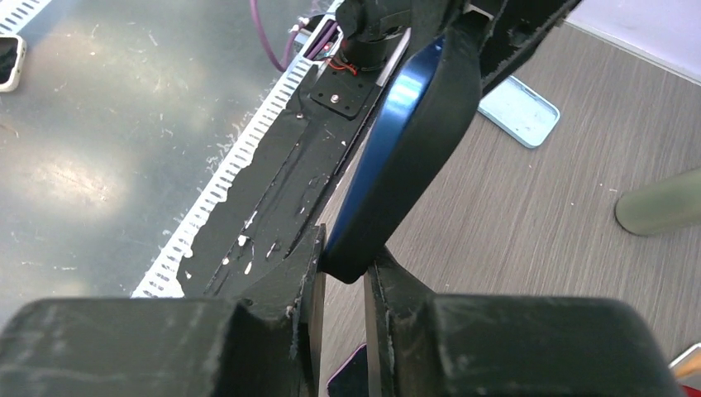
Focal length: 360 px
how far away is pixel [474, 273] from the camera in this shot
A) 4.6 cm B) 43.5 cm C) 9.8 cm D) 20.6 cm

B

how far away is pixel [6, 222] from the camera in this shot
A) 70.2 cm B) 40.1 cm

B

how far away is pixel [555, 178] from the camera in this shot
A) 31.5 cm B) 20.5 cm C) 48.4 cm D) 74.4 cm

C

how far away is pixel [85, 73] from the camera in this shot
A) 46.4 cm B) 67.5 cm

A

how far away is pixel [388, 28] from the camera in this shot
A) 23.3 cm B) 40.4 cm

B

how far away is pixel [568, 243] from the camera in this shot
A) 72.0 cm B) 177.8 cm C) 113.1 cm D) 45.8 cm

D

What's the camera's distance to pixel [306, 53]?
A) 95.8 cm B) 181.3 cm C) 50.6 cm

C

